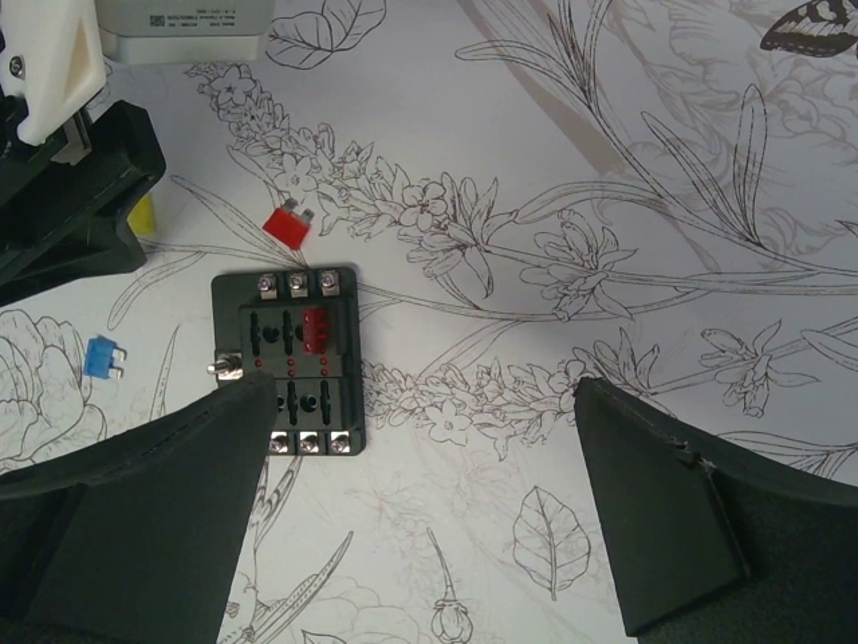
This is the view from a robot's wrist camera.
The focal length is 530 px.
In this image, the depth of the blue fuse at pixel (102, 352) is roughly 263 mm.
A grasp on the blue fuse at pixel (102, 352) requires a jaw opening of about 17 mm.
